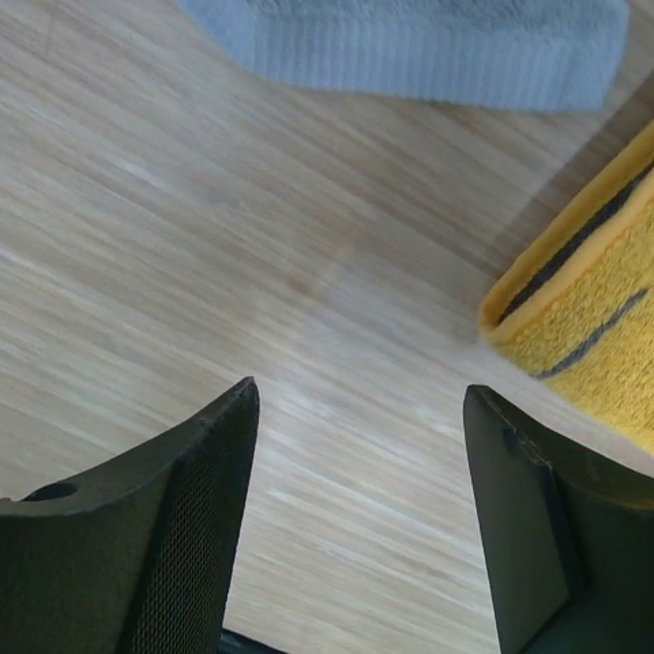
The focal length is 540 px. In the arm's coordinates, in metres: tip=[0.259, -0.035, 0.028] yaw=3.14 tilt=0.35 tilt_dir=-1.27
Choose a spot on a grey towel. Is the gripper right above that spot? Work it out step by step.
Grey towel: at (537, 55)
Going straight down, the gripper lands at: (372, 355)
Gap right in the picture ≈ 0.036 m
Gap up in the picture ≈ 0.084 m
Picture right, in the arm's axes = (cos(yaw), sin(yaw)) = (cos(3.14), sin(3.14)) = (-1.000, 0.002)
Picture up, in the arm's axes = (-sin(yaw), cos(yaw)) = (-0.002, -1.000)
Move = gap right × picture right + gap up × picture up = 0.036 × (-1.000, 0.002) + 0.084 × (-0.002, -1.000) = (-0.036, -0.084) m
Target = tip + move = (0.259, -0.035) + (-0.036, -0.084) = (0.223, -0.119) m
Length of the move = √((-0.036)² + (-0.084)²) = 0.091 m
Lined up (within 0.02 m)? 0.091 ≥ 0.02, so no
